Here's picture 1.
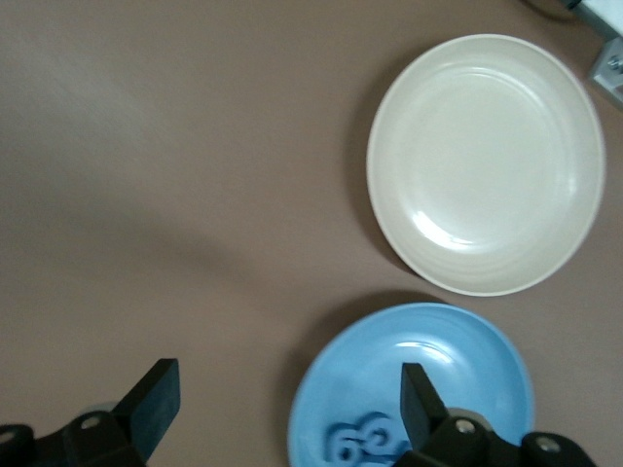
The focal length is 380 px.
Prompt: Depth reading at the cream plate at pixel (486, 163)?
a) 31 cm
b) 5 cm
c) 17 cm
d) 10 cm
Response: a)

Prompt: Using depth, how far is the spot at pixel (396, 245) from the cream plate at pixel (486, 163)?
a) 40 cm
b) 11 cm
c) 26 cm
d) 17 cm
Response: b)

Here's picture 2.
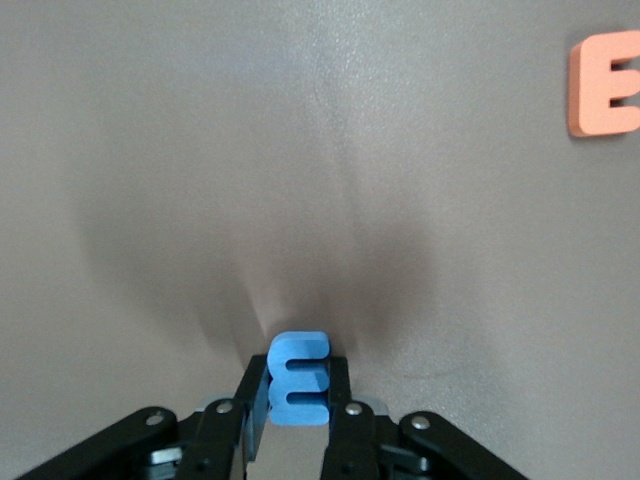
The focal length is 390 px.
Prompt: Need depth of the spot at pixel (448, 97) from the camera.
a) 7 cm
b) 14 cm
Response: b)

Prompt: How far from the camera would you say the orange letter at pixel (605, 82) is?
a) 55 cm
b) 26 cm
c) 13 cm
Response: c)

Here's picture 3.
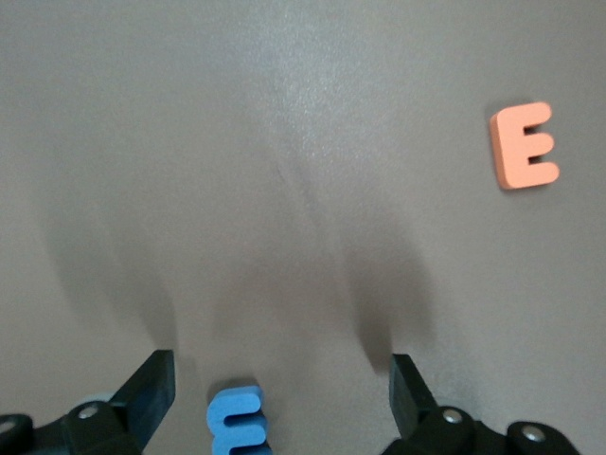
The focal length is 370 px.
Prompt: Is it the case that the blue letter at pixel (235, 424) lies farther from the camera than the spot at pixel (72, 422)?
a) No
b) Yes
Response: b)

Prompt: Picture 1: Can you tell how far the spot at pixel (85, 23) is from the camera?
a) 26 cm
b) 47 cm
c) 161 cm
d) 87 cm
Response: a)

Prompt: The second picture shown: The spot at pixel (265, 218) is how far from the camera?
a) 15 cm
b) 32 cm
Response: a)

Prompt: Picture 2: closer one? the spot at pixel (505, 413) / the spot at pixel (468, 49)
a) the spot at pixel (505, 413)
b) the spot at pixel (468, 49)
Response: b)

